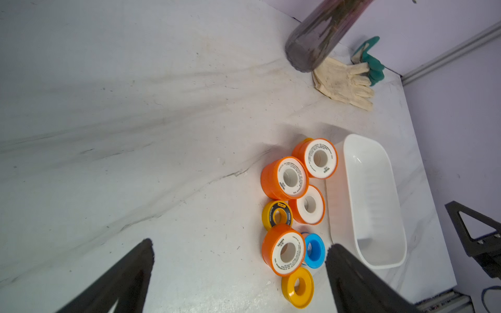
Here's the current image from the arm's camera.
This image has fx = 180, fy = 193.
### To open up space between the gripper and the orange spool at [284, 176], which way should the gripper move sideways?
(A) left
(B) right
A

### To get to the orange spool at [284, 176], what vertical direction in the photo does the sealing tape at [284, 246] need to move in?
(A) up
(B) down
A

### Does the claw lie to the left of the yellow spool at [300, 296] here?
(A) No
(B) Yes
B

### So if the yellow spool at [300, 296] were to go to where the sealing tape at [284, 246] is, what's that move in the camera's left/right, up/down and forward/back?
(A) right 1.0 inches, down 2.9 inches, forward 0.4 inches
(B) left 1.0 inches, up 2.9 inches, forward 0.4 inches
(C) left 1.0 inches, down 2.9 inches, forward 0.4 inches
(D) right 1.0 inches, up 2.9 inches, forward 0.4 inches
B

